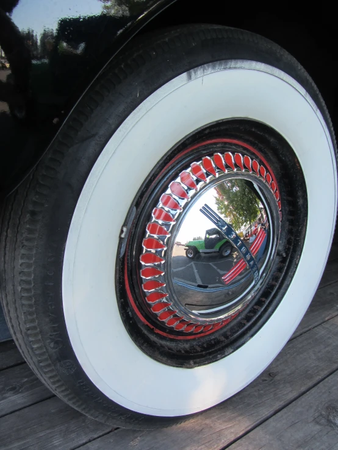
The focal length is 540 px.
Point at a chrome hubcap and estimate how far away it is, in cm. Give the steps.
Location: (205, 242)
Edge pixels: (172, 328), (247, 156)
Apparent span = √((247 − 172)² + (328 − 156)²) = 188 px
Physical span ≈ 25.3 cm
Depth = focal length × physical span / apparent span = 540 × 25.3 / 188 = 72.7 cm
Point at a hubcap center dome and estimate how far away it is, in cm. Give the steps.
Location: (212, 249)
Edge pixels: (193, 313), (248, 176)
Apparent span = √((248 − 193)² + (313 − 176)²) = 148 px
Physical span ≈ 20.1 cm
Depth = focal length × physical span / apparent span = 540 × 20.1 / 148 = 73.3 cm
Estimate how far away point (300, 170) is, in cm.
83.6
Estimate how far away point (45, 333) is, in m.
0.633
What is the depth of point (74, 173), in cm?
59.6
